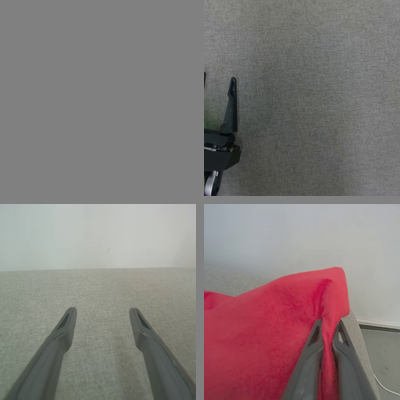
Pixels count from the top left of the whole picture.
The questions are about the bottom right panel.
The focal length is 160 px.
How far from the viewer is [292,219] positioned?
32.9 centimetres

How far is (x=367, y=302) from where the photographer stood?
48.2cm

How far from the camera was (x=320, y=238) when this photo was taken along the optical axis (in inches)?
13.84

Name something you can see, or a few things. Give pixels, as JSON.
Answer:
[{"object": "white cable", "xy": [399, 394]}, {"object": "garment", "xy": [226, 352]}]

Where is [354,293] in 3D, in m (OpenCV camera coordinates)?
(0.156, -0.028, 0.455)

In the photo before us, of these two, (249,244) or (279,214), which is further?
(249,244)

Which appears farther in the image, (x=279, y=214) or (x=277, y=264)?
(x=277, y=264)

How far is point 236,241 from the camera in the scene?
1.206ft

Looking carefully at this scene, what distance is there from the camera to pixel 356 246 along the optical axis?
356 millimetres

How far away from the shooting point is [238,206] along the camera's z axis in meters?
0.321

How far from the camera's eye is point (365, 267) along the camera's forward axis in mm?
393

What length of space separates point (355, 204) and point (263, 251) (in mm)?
215

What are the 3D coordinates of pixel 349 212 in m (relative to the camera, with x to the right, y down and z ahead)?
(0.093, -0.176, 0.310)

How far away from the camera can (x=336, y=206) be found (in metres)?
0.306

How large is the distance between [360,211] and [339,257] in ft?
0.340

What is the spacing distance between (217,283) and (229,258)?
0.441 ft

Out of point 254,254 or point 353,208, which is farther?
point 254,254

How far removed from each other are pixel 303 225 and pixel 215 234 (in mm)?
174
